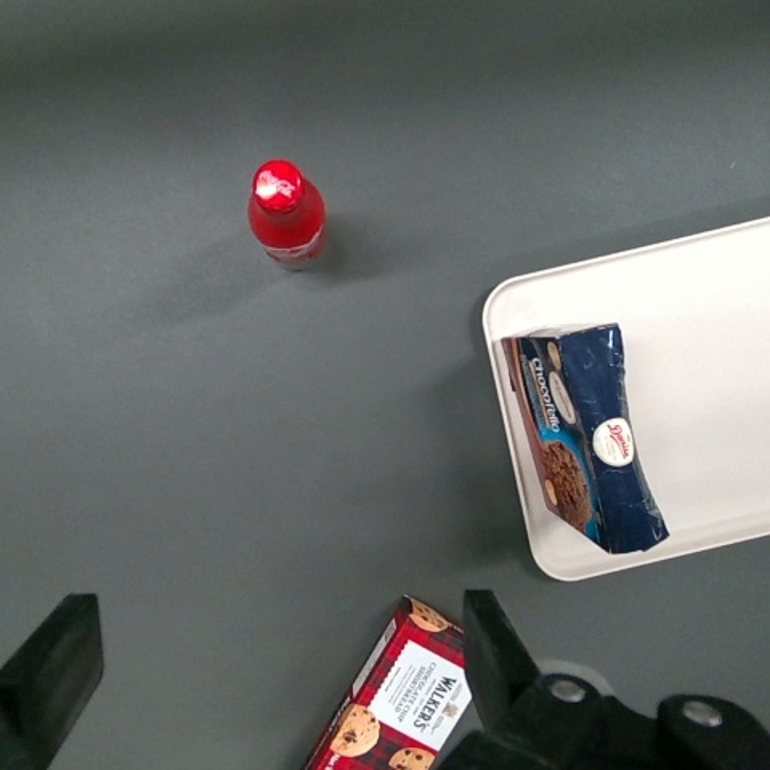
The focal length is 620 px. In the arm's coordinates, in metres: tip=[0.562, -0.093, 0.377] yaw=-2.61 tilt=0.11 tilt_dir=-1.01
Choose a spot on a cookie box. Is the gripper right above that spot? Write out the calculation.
Cookie box: pixel (591, 443)
Going straight down, the gripper lands at: (307, 429)
Error right in the image ≈ 0.194 m
Error up in the image ≈ 0.002 m
Image right, in the arm's axes = (cos(yaw), sin(yaw)) = (cos(-2.61), sin(-2.61)) = (-0.862, -0.507)
Image up, in the arm's axes = (-sin(yaw), cos(yaw)) = (0.507, -0.862)
Move = error right × image right + error up × image up = 0.194 × (-0.862, -0.507) + 0.002 × (0.507, -0.862) = (-0.166, -0.100) m
Target = tip + move = (0.562, -0.093) + (-0.166, -0.100) = (0.396, -0.193) m
Length of the move = √((-0.166)² + (-0.100)²) = 0.194 m
Lined up (within 0.02 m)? 0.194 ≥ 0.02, so no
